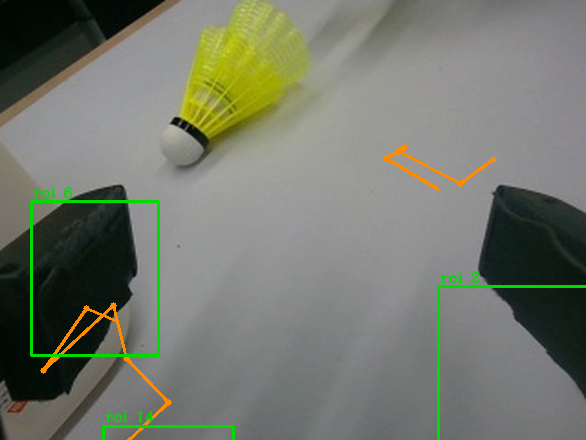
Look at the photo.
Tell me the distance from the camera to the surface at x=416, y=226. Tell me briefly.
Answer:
Looks like 7.1 inches.
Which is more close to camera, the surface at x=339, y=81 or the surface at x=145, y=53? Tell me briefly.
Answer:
The surface at x=339, y=81, it seems.
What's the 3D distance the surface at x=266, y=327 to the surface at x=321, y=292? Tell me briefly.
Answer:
About 1.1 inches.
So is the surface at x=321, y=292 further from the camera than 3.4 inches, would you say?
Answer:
yes
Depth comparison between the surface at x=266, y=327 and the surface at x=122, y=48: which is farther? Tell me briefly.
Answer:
The surface at x=122, y=48.
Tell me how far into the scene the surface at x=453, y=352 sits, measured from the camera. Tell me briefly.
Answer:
Its depth is about 5.5 inches.
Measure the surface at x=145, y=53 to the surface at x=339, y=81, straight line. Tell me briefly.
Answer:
I'd say 9.5 inches.
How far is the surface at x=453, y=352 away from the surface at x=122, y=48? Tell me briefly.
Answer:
I get 18.2 inches.
